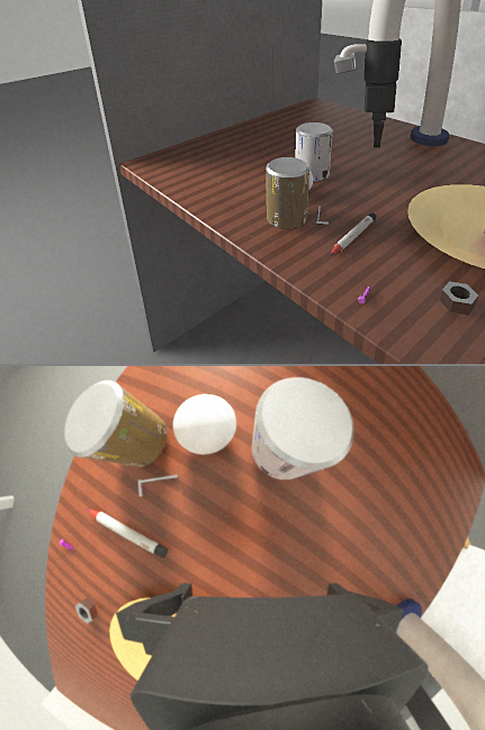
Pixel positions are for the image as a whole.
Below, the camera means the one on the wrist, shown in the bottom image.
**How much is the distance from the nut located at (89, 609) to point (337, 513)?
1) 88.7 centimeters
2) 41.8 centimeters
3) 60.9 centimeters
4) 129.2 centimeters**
2

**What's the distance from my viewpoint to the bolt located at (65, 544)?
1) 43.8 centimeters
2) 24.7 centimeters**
2

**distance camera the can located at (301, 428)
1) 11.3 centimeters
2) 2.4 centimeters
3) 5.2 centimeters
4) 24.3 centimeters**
1

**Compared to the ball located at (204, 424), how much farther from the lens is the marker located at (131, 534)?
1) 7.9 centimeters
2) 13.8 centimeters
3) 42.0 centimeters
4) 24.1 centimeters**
1

